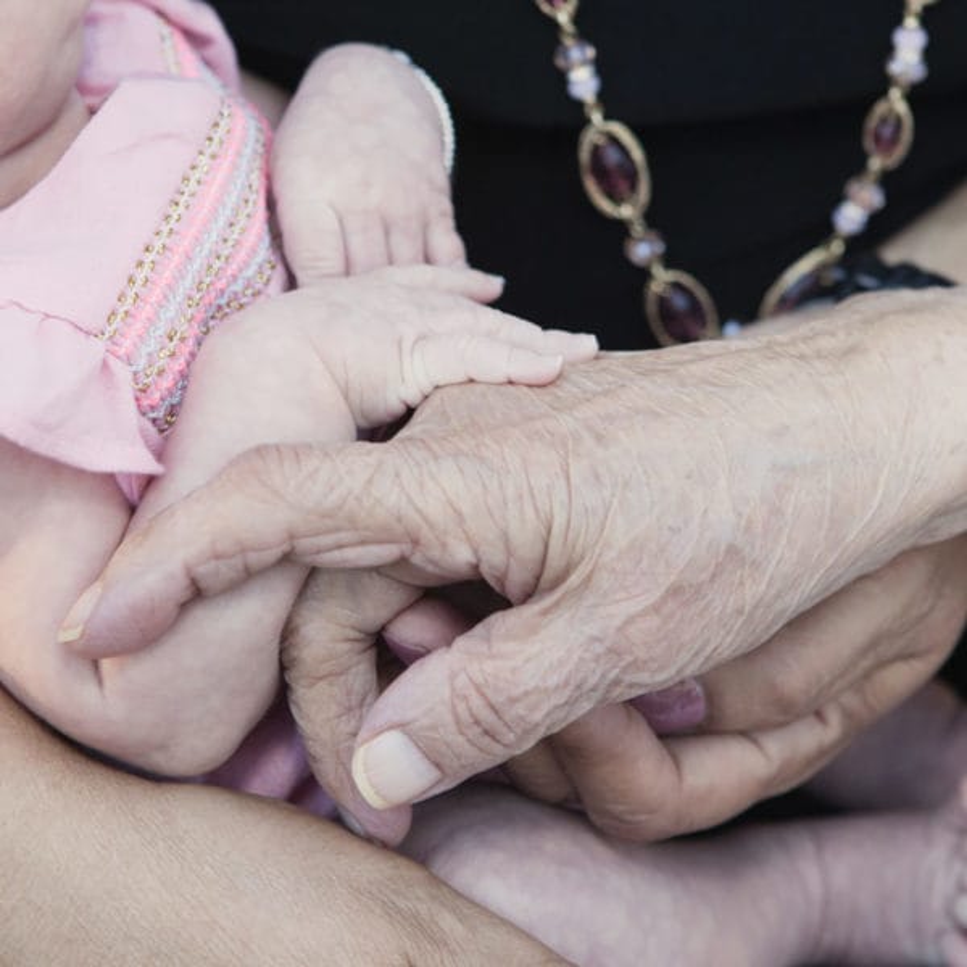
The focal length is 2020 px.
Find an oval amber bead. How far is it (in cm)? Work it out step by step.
Pixel: (614, 170)
Endpoints: (598, 123), (629, 216)
Span in the image = sqrt((629 - 598)^2 + (216 - 123)^2) = 98 px
True span: about 2.1 cm
Distance from the camera = focal length * true span / span in the image = 2020 * 2.1 / 98 = 43.3 cm
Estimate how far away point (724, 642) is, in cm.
34.6
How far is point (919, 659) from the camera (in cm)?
41.4
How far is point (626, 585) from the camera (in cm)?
33.2
